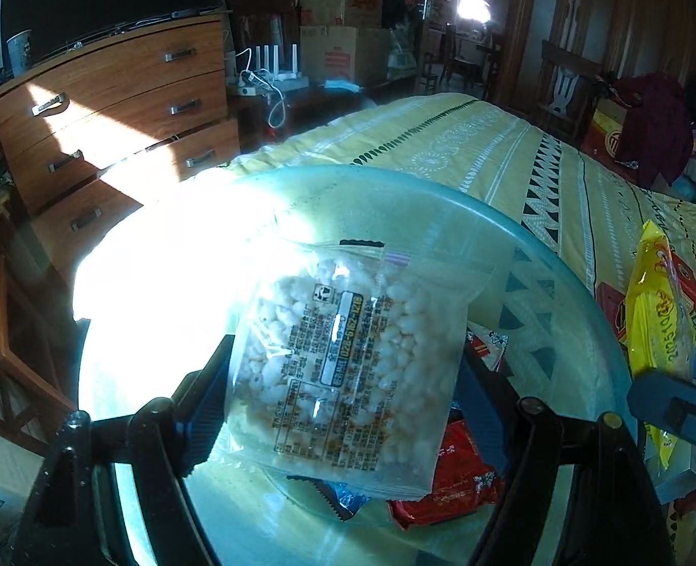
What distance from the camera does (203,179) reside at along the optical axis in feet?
1.40

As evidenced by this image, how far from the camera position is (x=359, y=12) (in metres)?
1.09

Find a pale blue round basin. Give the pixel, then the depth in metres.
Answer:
(564, 297), 0.213 metres

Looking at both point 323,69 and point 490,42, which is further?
point 490,42

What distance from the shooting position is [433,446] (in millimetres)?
87

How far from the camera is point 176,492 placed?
4.3cm

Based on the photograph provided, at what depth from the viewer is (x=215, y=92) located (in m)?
0.81

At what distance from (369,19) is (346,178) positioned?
153.2 centimetres

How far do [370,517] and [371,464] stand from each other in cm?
14.8

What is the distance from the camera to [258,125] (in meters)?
1.08

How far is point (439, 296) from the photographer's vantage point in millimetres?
99

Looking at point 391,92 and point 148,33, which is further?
point 391,92

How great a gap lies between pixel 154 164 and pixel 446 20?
2.08 meters

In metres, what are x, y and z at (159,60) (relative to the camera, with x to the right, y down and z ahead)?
(-0.532, -0.620, 0.590)

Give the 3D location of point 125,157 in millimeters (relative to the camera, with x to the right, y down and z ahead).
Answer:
(-648, -355, 687)

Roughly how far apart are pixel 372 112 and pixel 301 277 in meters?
0.73

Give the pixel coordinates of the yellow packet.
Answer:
(651, 327)

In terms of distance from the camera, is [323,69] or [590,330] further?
[323,69]

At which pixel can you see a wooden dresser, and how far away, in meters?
[112,114], 0.576 meters

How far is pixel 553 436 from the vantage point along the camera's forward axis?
0.186ft
